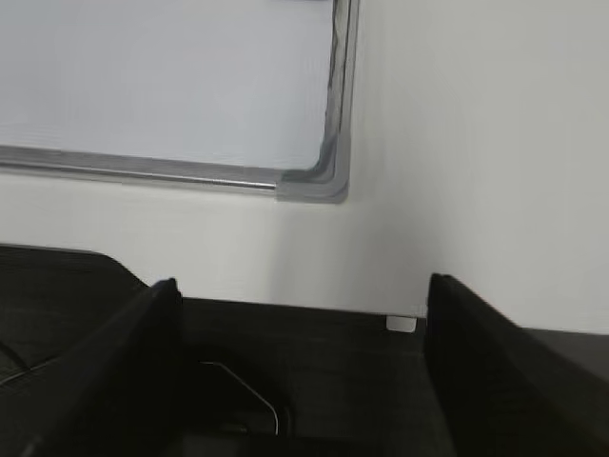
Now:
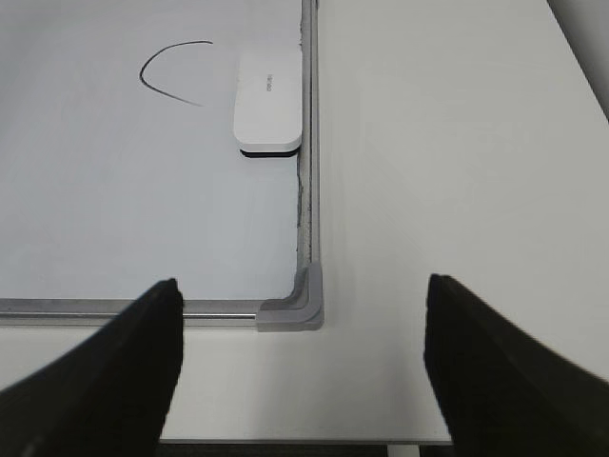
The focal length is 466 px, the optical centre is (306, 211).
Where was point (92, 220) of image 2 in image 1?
[95, 60]
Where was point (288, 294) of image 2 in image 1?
[312, 165]
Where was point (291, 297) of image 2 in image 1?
[315, 169]
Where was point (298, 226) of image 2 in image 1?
[329, 87]
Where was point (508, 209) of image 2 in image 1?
[575, 84]
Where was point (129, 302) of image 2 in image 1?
[141, 159]
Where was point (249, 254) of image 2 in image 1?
[271, 116]
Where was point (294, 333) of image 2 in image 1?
[315, 207]
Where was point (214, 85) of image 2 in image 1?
out of view
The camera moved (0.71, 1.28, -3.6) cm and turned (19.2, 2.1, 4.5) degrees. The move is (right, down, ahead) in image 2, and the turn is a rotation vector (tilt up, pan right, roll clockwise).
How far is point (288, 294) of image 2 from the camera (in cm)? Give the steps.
In image 1: (312, 165)
Lens distortion: small
Without the rotation = (312, 165) rotated by (-19.2, -2.1, -4.5) degrees = (297, 324)
Parallax in y = 324 − 294 = 30 px
Pixels from centre = 324 − 211 = 113 px
Depth = (focal length × move down − pixels from centre × move ahead) / parallax = (466 × 1.28 − 113 × (-3.6)) / 30 = (596.48 − (-406.8)) / 30 = 1003.28 / 30 = 33.4 cm
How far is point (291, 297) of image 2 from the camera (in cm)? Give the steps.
In image 1: (315, 169)
Lens distortion: small
Without the rotation = (315, 169) rotated by (-19.2, -2.1, -4.5) degrees = (301, 328)
Parallax in y = 328 − 297 = 31 px
Pixels from centre = 328 − 211 = 117 px
Depth = (focal length × move down − pixels from centre × move ahead) / parallax = (466 × 1.28 − 117 × (-3.6)) / 31 = (596.48 − (-421.2)) / 31 = 1017.68 / 31 = 32.8 cm
